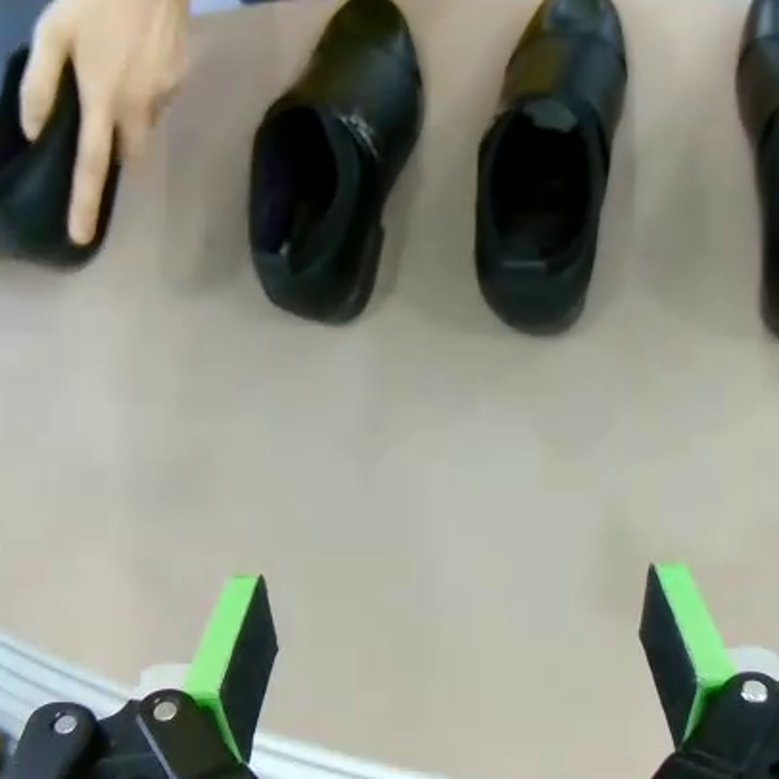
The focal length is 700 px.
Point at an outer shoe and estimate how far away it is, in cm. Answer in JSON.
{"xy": [543, 165], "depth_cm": 40.9}
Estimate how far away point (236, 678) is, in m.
0.110
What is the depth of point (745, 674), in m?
0.095
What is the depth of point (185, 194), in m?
0.531
